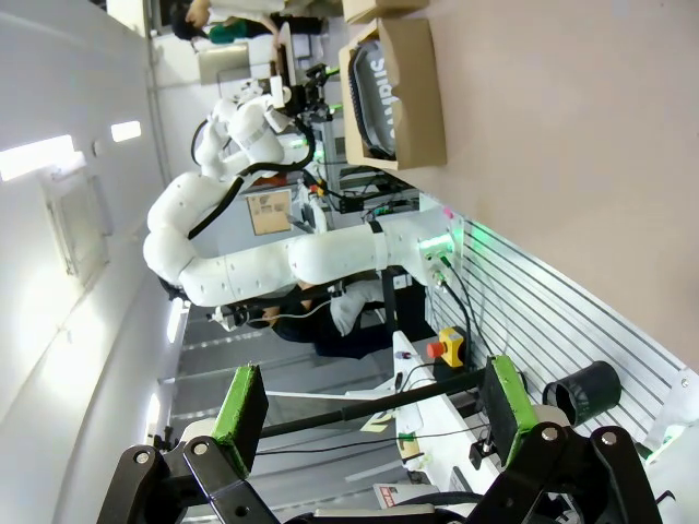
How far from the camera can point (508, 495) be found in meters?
0.076

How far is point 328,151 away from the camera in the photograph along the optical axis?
2.275m

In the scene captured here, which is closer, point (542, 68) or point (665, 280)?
point (665, 280)

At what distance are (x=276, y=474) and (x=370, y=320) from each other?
148.5 cm

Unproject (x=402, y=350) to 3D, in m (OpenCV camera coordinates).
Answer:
(0.155, 0.239, 1.150)

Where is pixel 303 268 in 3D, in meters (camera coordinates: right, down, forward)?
(-0.102, -0.003, 0.865)

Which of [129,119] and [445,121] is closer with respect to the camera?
[445,121]

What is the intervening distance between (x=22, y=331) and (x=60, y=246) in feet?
2.533

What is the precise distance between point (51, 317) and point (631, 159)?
271.8 centimetres

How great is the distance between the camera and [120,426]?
2.576 m

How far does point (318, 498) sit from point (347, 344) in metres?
1.228

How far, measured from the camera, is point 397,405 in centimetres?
63.2

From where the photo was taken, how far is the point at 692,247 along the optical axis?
0.740 ft

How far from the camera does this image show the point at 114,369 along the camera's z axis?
2.751m

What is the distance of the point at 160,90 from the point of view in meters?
5.233

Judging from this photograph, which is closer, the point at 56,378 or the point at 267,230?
the point at 56,378

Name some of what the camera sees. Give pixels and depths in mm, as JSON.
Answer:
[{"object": "box", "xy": [410, 92], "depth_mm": 557}]

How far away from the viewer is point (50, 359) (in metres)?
1.873
